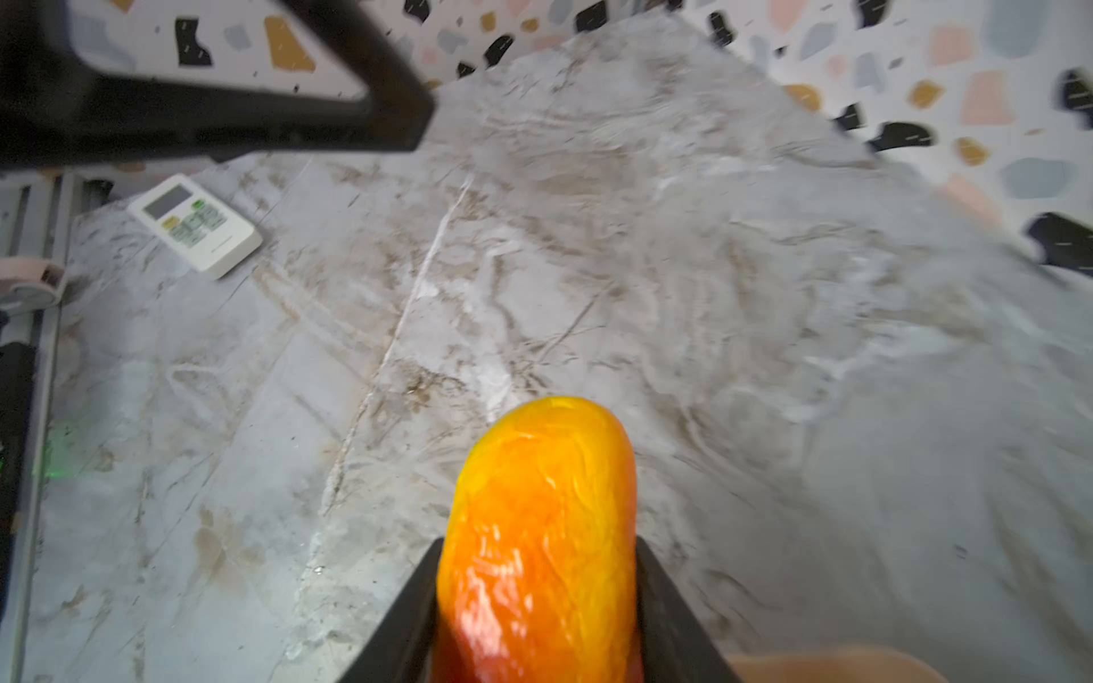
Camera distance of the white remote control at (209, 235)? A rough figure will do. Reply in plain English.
13 in or so.
